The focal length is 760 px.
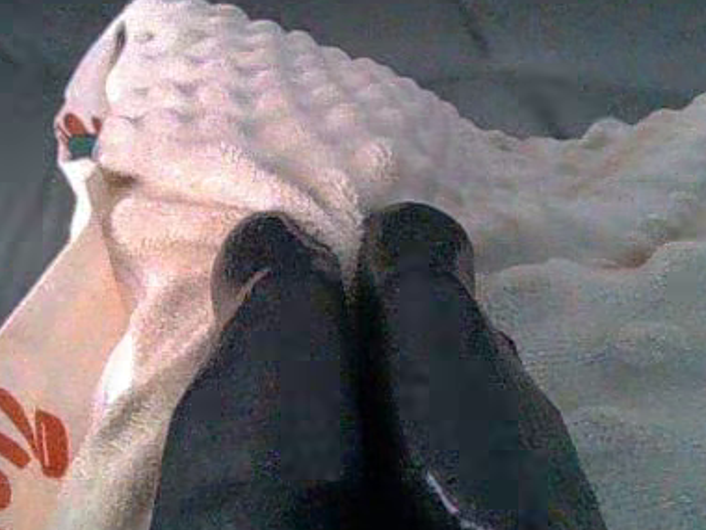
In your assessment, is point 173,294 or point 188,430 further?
point 173,294

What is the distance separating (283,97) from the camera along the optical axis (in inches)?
5.66

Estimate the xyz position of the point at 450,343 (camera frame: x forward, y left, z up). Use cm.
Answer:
(6.9, -0.9, -0.7)

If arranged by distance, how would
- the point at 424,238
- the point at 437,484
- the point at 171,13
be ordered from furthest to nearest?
the point at 171,13, the point at 424,238, the point at 437,484

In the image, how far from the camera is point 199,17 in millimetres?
185

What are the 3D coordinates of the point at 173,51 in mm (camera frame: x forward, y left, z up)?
(170, 42, 50)

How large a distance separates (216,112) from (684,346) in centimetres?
8.5

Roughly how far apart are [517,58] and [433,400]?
2.480 feet

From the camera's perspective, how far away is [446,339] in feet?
0.228

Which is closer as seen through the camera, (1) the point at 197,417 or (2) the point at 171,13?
(1) the point at 197,417

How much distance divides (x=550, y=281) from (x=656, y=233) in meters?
0.041

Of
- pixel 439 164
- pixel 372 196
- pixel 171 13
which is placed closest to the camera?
pixel 372 196

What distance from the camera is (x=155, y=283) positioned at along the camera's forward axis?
111 mm

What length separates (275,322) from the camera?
0.233 feet

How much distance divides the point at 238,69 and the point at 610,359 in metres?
0.098

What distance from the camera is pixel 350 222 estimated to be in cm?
10.2

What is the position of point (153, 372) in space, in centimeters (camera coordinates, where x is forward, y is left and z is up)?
(9.9, 2.6, -1.4)

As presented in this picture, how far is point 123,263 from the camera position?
0.406 feet

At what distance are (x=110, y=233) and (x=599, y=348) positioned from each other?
81 mm

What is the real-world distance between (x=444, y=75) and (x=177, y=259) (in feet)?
2.125

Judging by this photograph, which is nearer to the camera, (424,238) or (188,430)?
(188,430)

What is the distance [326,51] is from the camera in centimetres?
18.2

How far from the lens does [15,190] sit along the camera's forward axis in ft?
1.722
